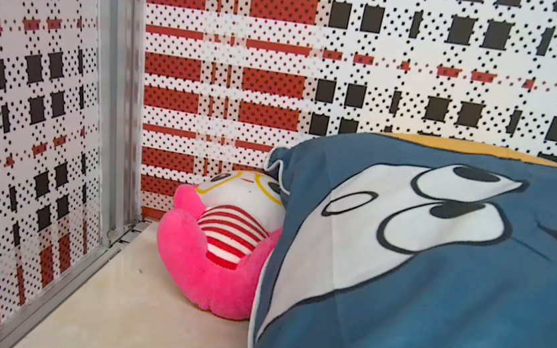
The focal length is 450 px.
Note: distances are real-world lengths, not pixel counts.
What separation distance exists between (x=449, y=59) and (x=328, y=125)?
0.127m

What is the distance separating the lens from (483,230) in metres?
0.226

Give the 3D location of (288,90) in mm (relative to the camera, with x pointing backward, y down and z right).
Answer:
(-510, -83, 7)

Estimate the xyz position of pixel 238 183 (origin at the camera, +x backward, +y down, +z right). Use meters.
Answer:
(-0.446, 0.011, -0.042)

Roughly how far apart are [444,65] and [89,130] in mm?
374

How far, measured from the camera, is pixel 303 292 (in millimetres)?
228

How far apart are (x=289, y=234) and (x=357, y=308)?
5.52 inches

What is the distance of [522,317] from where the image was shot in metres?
0.170

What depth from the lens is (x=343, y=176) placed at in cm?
33.5

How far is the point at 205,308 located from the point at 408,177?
20.0 cm

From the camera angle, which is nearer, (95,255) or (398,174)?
(398,174)

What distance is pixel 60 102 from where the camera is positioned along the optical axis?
0.429 metres

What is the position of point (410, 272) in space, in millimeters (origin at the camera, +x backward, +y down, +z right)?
(-205, 42, 57)

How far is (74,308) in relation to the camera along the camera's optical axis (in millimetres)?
360

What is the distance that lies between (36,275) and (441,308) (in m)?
0.394

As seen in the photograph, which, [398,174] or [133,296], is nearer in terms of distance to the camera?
[398,174]

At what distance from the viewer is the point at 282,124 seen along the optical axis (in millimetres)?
521

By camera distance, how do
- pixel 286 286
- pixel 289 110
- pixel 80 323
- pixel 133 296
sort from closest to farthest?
1. pixel 286 286
2. pixel 80 323
3. pixel 133 296
4. pixel 289 110

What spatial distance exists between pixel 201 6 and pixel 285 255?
0.310 metres

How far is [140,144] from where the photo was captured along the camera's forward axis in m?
0.549

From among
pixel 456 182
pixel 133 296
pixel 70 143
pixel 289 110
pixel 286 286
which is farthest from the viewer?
pixel 289 110

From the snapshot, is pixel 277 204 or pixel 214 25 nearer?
pixel 277 204

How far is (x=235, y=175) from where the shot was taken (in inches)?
18.50
